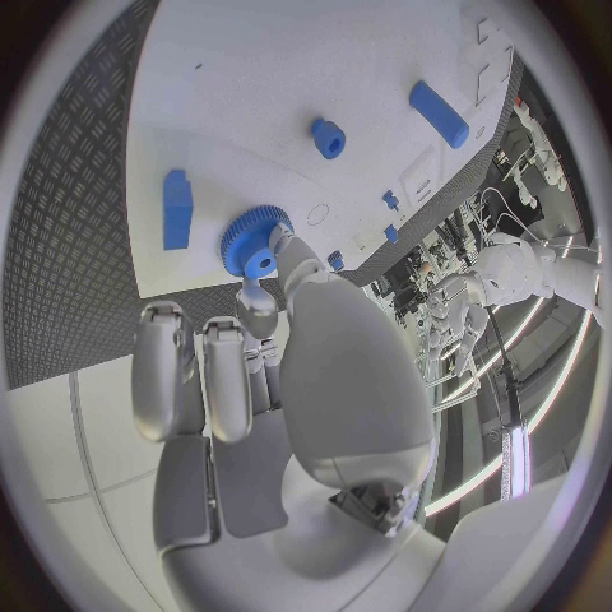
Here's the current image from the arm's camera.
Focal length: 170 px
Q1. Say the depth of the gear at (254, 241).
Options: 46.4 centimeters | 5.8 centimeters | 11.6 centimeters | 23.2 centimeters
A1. 11.6 centimeters

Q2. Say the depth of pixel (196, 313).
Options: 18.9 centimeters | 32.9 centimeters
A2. 18.9 centimeters

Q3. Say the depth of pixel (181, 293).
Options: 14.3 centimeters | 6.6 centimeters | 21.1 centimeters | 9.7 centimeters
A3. 14.3 centimeters

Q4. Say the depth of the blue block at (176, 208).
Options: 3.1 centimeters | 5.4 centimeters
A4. 5.4 centimeters

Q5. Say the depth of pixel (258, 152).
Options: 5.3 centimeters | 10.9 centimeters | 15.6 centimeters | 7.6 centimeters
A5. 7.6 centimeters

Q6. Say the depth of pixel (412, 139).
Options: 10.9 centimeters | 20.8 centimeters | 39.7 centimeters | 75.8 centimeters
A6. 10.9 centimeters

